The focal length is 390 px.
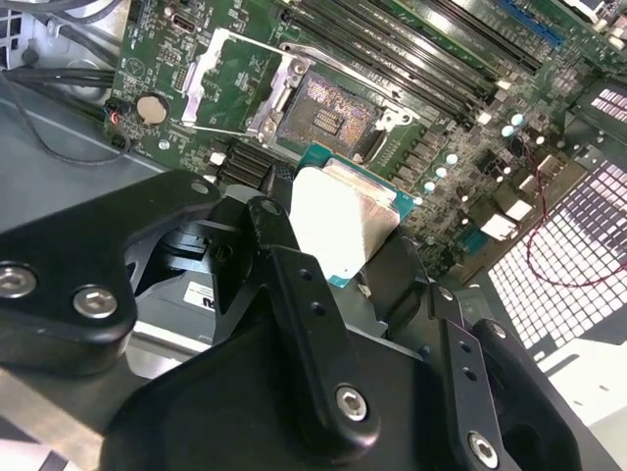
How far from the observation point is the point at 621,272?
212 millimetres

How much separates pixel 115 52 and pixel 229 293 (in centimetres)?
24.4

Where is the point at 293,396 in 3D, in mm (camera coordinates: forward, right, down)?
(66, -3, 28)

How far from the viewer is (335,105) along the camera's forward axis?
0.267 meters

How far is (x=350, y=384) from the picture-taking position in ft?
0.211

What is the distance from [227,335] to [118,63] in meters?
0.238

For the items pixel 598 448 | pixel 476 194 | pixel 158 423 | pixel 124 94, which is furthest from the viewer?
pixel 476 194

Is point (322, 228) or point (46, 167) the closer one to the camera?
point (322, 228)

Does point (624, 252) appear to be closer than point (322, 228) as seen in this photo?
No

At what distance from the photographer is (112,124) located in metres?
0.281

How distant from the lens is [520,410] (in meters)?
0.094

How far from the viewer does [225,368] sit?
0.065 m

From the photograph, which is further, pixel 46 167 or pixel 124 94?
pixel 124 94

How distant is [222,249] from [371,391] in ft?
0.190

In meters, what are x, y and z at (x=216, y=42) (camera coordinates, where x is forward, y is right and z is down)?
(0.207, -0.051, -0.102)

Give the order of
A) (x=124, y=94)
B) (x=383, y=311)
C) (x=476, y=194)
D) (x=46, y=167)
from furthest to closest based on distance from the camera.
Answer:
(x=476, y=194) → (x=124, y=94) → (x=46, y=167) → (x=383, y=311)

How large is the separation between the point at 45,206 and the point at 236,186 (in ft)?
0.528

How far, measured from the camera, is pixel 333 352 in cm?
6.9

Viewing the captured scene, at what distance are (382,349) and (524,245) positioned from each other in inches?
9.45

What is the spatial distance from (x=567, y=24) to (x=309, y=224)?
0.547 feet

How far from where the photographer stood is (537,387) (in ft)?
0.308

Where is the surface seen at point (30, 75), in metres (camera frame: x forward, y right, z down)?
(0.265, -0.193, -0.109)

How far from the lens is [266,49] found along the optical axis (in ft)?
0.820
